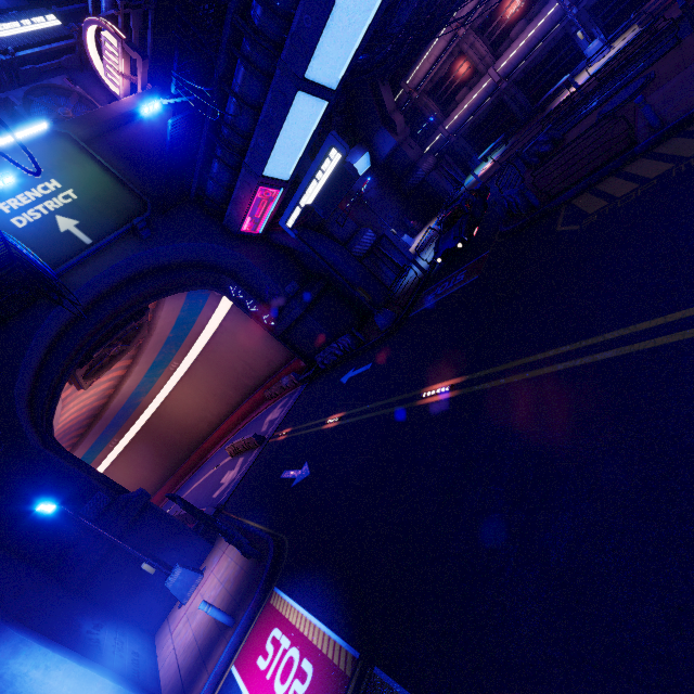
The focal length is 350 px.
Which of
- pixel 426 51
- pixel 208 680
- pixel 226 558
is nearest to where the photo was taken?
pixel 208 680

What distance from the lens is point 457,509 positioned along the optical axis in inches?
251

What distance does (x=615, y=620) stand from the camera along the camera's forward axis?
3.68m

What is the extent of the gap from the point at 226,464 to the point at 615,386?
1072 inches

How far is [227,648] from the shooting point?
8.74 metres

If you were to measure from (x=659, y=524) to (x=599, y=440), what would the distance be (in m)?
1.38

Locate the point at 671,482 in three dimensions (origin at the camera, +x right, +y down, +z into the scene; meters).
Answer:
(3.86, 1.60, 4.12)

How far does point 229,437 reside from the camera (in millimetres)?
35500

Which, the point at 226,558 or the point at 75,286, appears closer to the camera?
the point at 226,558

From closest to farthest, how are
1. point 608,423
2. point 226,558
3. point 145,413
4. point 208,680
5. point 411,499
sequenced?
point 608,423 → point 411,499 → point 208,680 → point 226,558 → point 145,413

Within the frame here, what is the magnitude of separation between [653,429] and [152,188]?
75.3 feet

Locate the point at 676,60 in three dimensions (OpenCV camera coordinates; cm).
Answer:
(1164, -1014, 1227)

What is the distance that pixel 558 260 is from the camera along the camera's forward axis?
953cm

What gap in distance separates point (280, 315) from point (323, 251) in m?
5.39

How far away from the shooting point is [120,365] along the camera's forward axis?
1203 inches

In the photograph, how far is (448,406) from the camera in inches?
349

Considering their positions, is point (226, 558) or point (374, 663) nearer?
point (374, 663)

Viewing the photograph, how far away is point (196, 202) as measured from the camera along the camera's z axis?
65.9ft

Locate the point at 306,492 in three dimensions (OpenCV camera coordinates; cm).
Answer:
(-140, 503, 1197)

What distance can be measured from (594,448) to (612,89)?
19.8 m

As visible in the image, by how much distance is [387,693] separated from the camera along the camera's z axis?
5027 millimetres

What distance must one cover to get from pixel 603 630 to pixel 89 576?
53.6 feet
